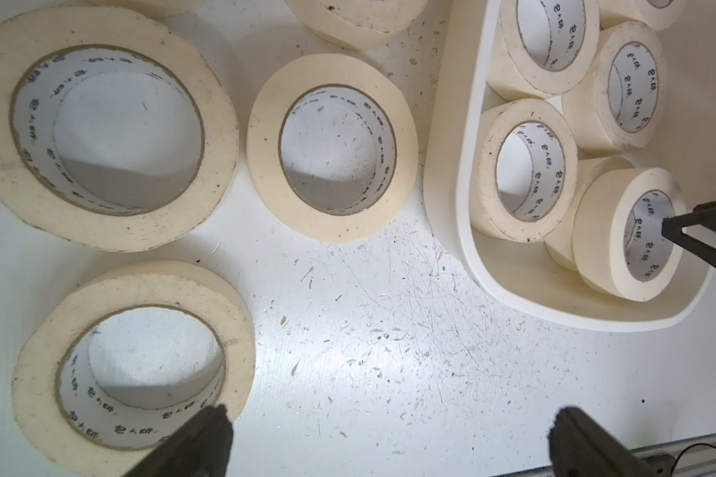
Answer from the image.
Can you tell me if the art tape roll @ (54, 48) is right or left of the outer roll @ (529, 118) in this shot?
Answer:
Left.
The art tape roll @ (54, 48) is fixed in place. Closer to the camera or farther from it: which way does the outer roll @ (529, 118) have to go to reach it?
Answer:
Closer.
